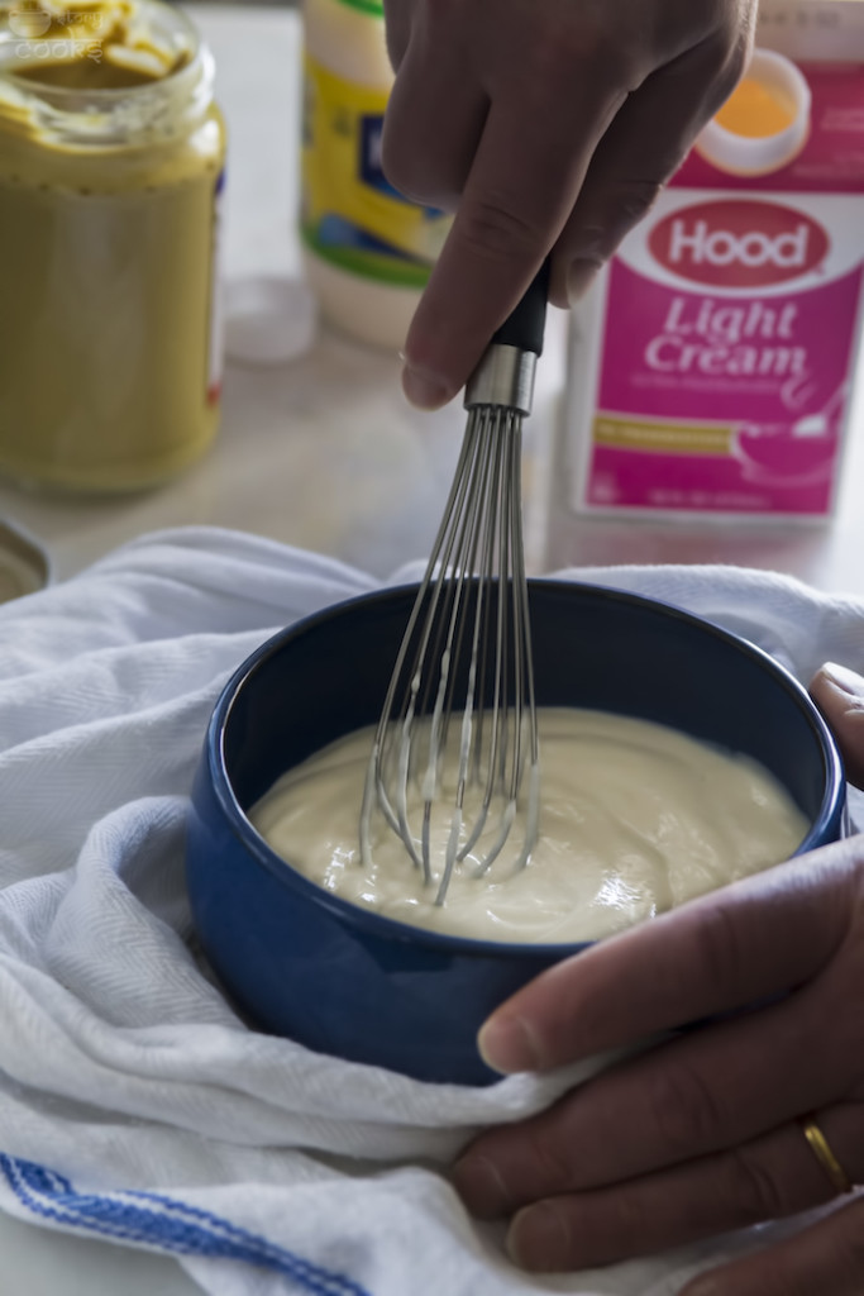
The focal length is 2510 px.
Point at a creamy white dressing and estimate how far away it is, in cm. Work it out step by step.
Location: (585, 848)
Endpoints: (273, 844), (806, 820)
Span in the image = sqrt((806 - 273)^2 + (844 - 820)^2) = 534 px
True span ≈ 12.7 cm
Distance from the camera = focal length * true span / span in the image = 2510 * 12.7 / 534 = 59.7 cm
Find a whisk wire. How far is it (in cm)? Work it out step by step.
Location: (469, 646)
Endpoints: (438, 900), (547, 267)
Span in the image = sqrt((547 - 438)^2 + (900 - 267)^2) = 642 px
True span ≈ 15.5 cm
Distance from the camera = focal length * true span / span in the image = 2510 * 15.5 / 642 = 60.6 cm
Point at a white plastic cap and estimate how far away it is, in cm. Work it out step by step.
Location: (268, 320)
Endpoints: (225, 327), (316, 311)
Span in the image = sqrt((316 - 225)^2 + (327 - 311)^2) = 92 px
True span ≈ 3.3 cm
Distance from the camera = focal length * true span / span in the image = 2510 * 3.3 / 92 = 90.0 cm
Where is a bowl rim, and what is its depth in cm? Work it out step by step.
Location: (448, 939)
Endpoints: (220, 805), (826, 727)
Span in the image = sqrt((826 - 220)^2 + (805 - 727)^2) = 611 px
True span ≈ 13.5 cm
Distance from the camera = focal length * true span / span in the image = 2510 * 13.5 / 611 = 55.5 cm
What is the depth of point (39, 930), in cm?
59.8
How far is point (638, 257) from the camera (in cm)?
75.9
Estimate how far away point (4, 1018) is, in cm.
55.7
